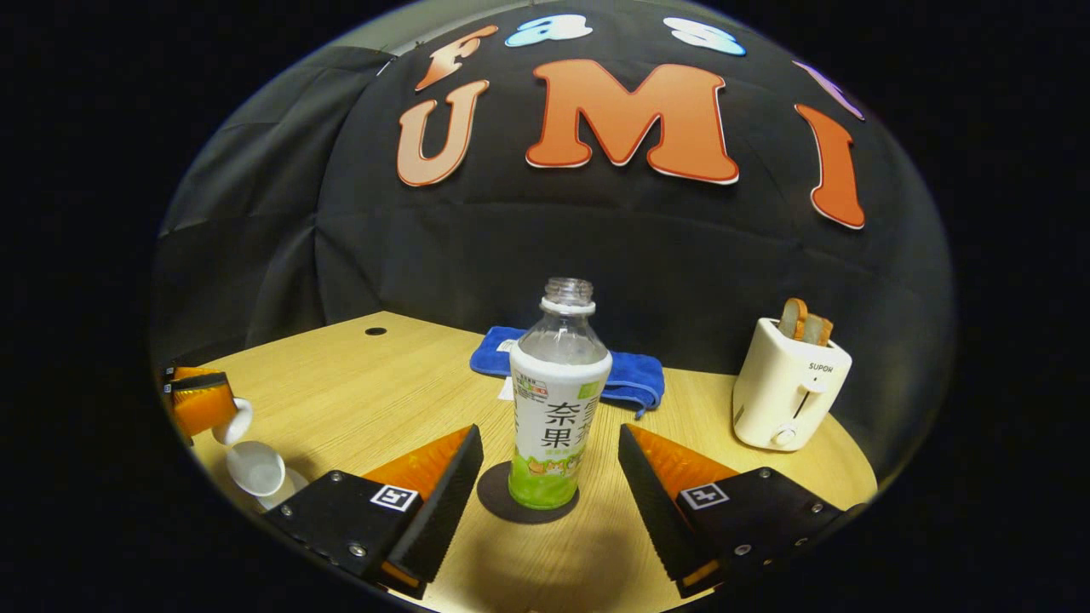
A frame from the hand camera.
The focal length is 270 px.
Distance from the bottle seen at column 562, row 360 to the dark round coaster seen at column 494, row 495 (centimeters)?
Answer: 18
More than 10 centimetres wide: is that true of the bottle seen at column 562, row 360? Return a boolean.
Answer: False
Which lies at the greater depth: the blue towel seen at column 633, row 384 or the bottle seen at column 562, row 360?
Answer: blue towel
